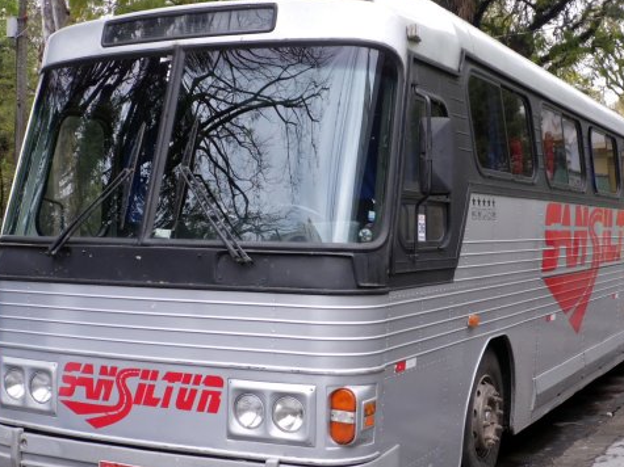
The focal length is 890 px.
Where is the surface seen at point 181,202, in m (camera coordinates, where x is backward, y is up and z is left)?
(-4.98, 0.17, 0.72)

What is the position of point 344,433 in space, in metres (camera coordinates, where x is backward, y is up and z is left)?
(-4.54, -1.02, -0.17)

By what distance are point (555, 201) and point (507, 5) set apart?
16.3m

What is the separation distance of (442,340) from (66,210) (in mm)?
2476

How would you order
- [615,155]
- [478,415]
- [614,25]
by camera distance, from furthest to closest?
1. [614,25]
2. [615,155]
3. [478,415]

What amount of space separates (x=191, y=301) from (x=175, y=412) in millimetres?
615

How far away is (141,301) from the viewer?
4999 millimetres

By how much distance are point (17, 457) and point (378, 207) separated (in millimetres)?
2601

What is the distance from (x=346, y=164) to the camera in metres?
4.78

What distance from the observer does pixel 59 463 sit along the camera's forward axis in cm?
514

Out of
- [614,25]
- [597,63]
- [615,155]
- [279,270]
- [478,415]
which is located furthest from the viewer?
[597,63]

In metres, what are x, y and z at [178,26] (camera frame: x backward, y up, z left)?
(-5.36, 1.23, 0.80)

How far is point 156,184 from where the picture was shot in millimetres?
5058

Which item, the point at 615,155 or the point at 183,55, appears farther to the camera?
the point at 615,155

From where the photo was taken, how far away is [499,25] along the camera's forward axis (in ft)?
77.0

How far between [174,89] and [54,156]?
0.97 m

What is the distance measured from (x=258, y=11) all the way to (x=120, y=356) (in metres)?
2.13

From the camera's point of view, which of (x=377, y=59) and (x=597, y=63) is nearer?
(x=377, y=59)

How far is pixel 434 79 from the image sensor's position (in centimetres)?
559

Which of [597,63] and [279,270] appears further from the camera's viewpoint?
[597,63]

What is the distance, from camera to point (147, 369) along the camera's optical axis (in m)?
4.95

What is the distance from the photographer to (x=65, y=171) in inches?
218

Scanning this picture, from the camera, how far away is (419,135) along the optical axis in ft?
17.1
